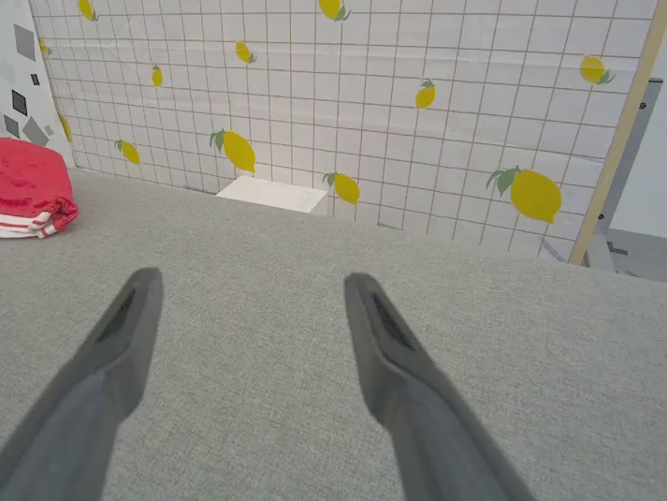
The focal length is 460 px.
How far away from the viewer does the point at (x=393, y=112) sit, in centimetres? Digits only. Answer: 87.8
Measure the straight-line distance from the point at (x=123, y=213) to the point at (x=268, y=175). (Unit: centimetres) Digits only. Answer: 61.7
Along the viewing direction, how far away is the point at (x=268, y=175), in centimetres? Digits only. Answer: 104.0
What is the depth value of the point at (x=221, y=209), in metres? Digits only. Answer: 0.472
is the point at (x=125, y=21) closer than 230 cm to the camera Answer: yes
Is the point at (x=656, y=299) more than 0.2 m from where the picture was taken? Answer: yes
